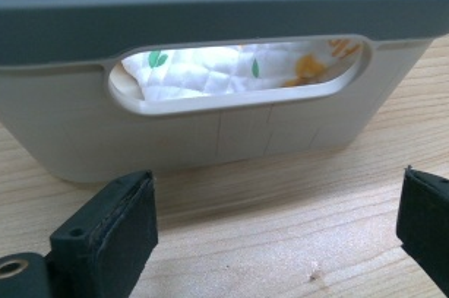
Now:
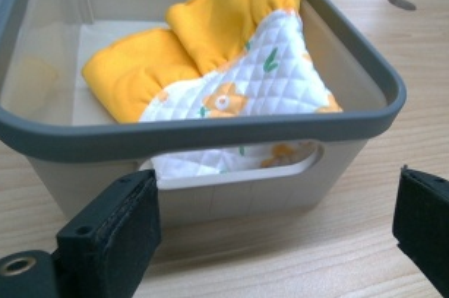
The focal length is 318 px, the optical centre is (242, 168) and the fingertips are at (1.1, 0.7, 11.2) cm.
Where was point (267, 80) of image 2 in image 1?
out of view
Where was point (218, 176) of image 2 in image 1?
[225, 96]
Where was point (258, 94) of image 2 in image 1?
out of view
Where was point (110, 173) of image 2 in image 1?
[69, 86]
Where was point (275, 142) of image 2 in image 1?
[304, 39]
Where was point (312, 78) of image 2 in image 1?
out of view
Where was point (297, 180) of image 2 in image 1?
[331, 106]
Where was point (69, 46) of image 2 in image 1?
out of view
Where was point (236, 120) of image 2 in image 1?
out of view
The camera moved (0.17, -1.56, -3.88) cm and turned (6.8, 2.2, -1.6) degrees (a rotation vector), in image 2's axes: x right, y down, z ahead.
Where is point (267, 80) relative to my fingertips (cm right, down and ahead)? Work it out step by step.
Same point in image 1: out of view, so can't triangulate
Estimated depth ≈ 18.2 cm
Right of the camera = (x - centre x) · depth / focal length = (267 - 242) · 18.2 / 318 = 1.4 cm
Down from the camera = (y - centre y) · depth / focal length = (80 - 168) · 18.2 / 318 = -5.0 cm
From the fingertips = (right, down, depth) - fingertips = (1.4, -5.0, 18.2) - (1.1, 0.7, 11.2) = (0.3, -5.7, 7.0) cm
Would closing now pinch that exact spot? no
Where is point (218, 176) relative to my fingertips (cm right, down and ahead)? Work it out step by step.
Same point in image 1: (225, 96)
Lens distortion: small
With the camera's turn undone = (225, 96) rotated by (-6.8, -2.2, 1.6) degrees = (215, 134)
Parallax in y = 134 - 176 = -42 px
Pixels from centre = 134 - 168 = -34 px
Depth = (focal length · move down - pixels from centre · move ahead) / parallax = (318 · (-1.56) - (-34) · (-3.88)) / (-42) = (-496.08 - 131.92) / (-42) = -628 / (-42) = 15.0 cm
Right of the camera = (x - centre x) · depth / focal length = (218 - 242) · 15.0 / 318 = -1.1 cm
Down from the camera = (y - centre y) · depth / focal length = (176 - 168) · 15.0 / 318 = 0.4 cm
From the fingertips = (right, down, depth) - fingertips = (-1.1, 0.4, 15.0) - (1.1, 0.7, 11.2) = (-2.2, -0.3, 3.8) cm
Would closing now pinch that exact spot? no
